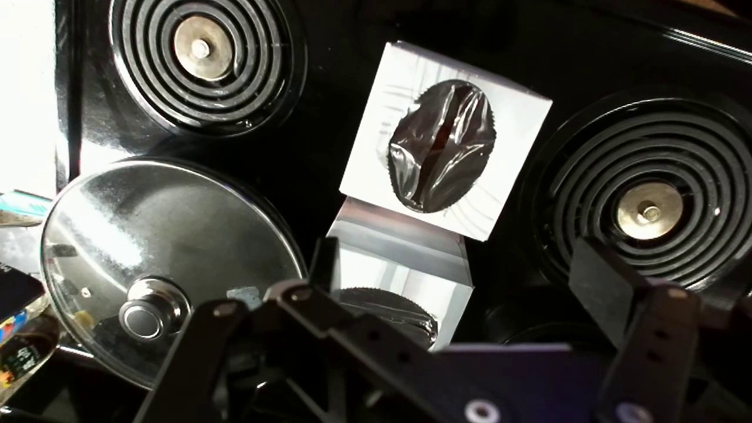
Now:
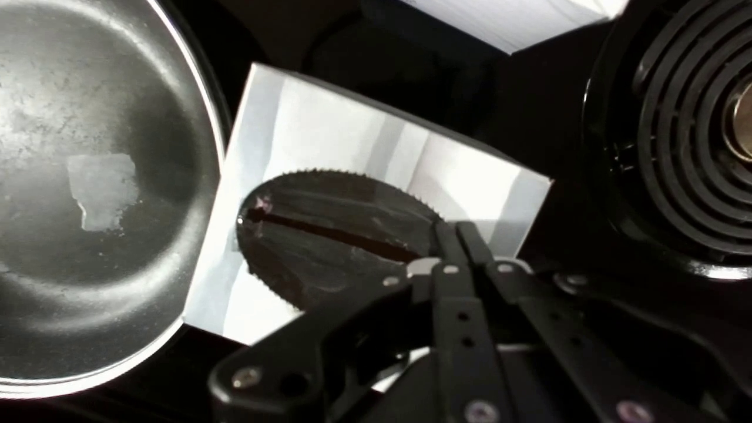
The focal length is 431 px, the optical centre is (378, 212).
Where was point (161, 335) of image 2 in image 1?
hidden
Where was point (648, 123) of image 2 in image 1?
[560, 220]
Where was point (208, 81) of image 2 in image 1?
[291, 246]
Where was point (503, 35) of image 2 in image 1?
hidden
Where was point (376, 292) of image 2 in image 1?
on the gripper
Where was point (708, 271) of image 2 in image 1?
hidden
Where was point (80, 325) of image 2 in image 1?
hidden
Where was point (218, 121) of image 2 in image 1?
[299, 265]
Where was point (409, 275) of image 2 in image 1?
moved
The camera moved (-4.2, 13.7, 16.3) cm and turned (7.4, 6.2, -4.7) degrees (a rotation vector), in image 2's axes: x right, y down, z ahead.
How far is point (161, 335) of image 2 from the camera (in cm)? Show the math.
Match in image 1: hidden, so can't triangulate
Depth ≈ 24.4 cm
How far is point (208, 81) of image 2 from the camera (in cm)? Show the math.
Match in image 1: (291, 246)
Lens distortion: small
Corrected for the turn = (291, 246) rotated by (-7.4, -6.2, 4.7) degrees = (234, 295)
Parallax in y = 295 - 81 = 214 px
Pixels from centre = 295 - 212 = 83 px
Depth = (focal length * move down - pixels from centre * move ahead) / parallax = (431 * 13.7 - 83 * 16.3) / 214 = (5904.7 - 1352.9) / 214 = 4551.8 / 214 = 21.3 cm
